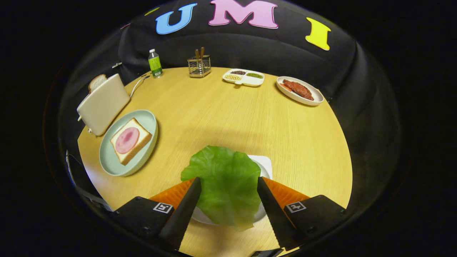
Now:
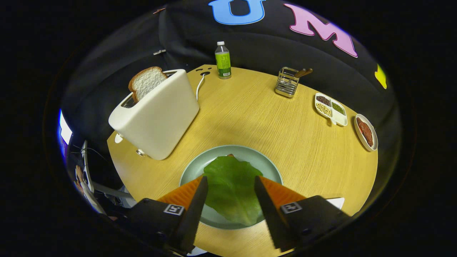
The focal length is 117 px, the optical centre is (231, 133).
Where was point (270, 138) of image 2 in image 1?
[165, 106]
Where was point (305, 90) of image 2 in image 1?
[220, 70]
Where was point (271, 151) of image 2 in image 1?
[163, 114]
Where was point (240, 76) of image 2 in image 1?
[169, 73]
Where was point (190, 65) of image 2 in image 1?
[140, 74]
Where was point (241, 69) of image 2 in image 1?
[173, 68]
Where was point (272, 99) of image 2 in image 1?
[183, 81]
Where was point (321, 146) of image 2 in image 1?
[216, 103]
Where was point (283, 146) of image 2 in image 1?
[173, 108]
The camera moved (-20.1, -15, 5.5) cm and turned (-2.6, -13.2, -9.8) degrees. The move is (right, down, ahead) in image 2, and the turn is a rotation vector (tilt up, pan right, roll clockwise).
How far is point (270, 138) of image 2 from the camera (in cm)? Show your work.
In image 1: (165, 106)
Lens distortion: too large to triangulate
Estimated depth ≈ 28.2 cm
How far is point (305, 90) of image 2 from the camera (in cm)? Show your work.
In image 1: (220, 70)
Lens distortion: too large to triangulate
Estimated depth ≈ 42.3 cm
